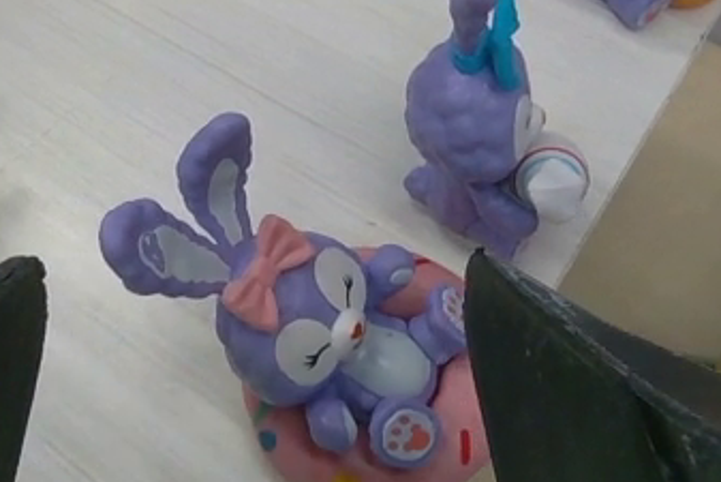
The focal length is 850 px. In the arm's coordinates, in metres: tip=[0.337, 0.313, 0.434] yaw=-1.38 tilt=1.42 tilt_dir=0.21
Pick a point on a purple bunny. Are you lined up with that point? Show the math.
Purple bunny: at (307, 335)
Going straight down, the gripper lands at: (259, 304)
Gap right in the picture: about 0.009 m
Gap up in the picture: about -0.003 m
Picture right, in the arm's axes = (cos(yaw), sin(yaw)) = (cos(-1.38), sin(-1.38)) = (0.190, -0.982)
Picture up, in the arm's axes = (-sin(yaw), cos(yaw)) = (0.982, 0.190)
Move = gap right * picture right + gap up * picture up = 0.009 * (0.190, -0.982) + (-0.003) * (0.982, 0.190) = (-0.001, -0.009) m
New position = tip + move = (0.337, 0.313) + (-0.001, -0.009) = (0.336, 0.304) m
Distance to move = sqrt((-0.001)^2 + (-0.009)^2) = 0.009 m
Lined up (within 0.02 m)? 0.009 < 0.02, so yes
